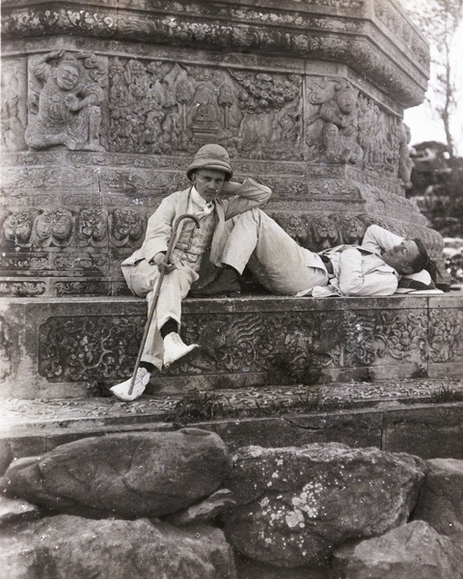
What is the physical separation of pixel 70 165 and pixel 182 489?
11.1 feet

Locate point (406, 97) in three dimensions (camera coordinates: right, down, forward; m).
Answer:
(2.28, -2.50, 7.59)

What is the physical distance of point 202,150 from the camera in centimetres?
491

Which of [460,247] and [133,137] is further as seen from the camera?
[460,247]

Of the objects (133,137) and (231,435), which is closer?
(231,435)

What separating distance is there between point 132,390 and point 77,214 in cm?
187

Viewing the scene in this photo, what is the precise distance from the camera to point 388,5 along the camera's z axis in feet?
21.6

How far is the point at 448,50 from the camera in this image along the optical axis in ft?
25.7

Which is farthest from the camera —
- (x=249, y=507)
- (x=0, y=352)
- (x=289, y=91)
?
(x=289, y=91)

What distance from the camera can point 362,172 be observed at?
260 inches

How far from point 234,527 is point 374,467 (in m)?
0.96

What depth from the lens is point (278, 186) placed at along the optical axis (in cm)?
591

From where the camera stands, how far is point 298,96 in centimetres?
617

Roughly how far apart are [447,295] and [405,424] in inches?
59.2

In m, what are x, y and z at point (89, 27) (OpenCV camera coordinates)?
(-1.33, -2.45, 5.45)

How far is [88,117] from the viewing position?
5543 millimetres

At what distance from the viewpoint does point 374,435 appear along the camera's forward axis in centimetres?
432

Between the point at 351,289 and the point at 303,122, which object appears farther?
the point at 303,122

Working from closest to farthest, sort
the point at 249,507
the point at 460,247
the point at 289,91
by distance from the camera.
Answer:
the point at 249,507
the point at 289,91
the point at 460,247

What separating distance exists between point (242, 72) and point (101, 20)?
147 cm

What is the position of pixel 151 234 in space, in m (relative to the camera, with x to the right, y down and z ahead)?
(-0.65, -0.44, 4.75)

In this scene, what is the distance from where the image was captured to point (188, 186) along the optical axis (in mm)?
5648

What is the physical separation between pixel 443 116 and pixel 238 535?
728 cm
